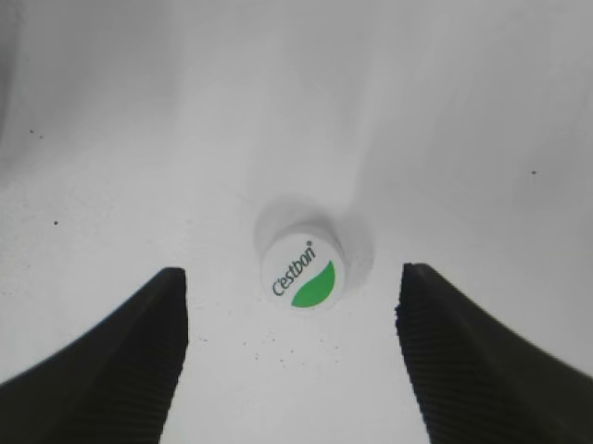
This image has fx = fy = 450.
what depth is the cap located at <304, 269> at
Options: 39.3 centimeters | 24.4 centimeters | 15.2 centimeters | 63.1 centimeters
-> 15.2 centimeters
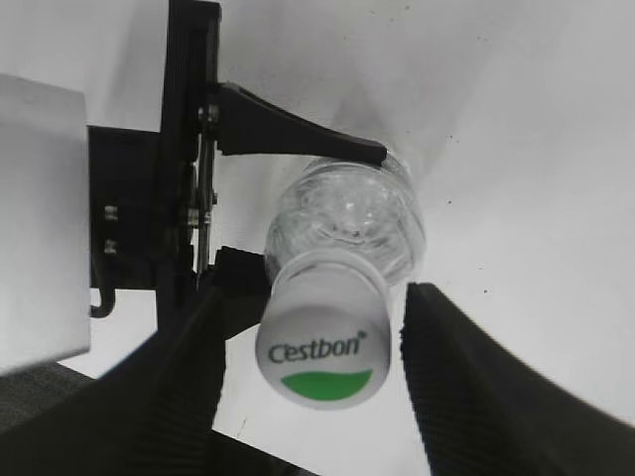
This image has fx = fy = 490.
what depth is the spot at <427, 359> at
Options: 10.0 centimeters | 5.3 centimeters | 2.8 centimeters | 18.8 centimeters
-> 10.0 centimeters
